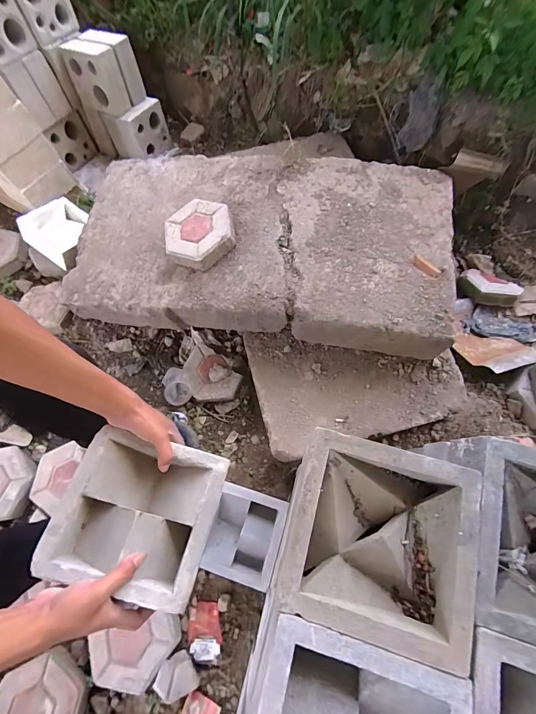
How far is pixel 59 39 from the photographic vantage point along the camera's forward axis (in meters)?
1.18

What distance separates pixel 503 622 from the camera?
1.112 ft

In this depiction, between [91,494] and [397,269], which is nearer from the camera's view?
[91,494]

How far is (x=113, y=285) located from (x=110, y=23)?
4.202 feet

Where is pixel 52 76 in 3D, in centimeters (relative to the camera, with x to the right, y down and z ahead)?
(-81.7, -106.2, 122.9)

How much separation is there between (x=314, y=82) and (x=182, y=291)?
3.290ft

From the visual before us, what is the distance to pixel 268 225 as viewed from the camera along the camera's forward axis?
96.2 centimetres

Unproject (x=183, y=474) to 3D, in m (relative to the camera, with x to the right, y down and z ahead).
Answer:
(-0.130, 0.182, 0.500)

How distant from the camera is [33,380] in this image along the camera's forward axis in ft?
1.31

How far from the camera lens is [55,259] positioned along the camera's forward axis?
1.20 meters

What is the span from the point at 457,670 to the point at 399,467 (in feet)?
0.63

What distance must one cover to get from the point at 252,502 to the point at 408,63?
5.359 ft

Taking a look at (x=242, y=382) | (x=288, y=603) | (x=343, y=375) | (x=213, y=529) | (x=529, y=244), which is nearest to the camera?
(x=288, y=603)

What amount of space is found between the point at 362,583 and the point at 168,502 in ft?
0.92

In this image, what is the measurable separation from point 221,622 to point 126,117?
177.1cm

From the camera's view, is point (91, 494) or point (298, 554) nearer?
point (298, 554)

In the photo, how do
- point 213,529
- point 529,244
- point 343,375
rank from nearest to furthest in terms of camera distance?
point 213,529 → point 343,375 → point 529,244

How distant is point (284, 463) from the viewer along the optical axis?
953 millimetres

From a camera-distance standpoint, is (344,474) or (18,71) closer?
(344,474)

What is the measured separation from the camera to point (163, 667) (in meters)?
0.75

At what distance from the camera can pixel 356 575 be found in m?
0.39

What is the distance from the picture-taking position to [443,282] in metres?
0.88

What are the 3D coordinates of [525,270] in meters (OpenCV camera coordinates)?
(0.942, -0.316, 1.186)
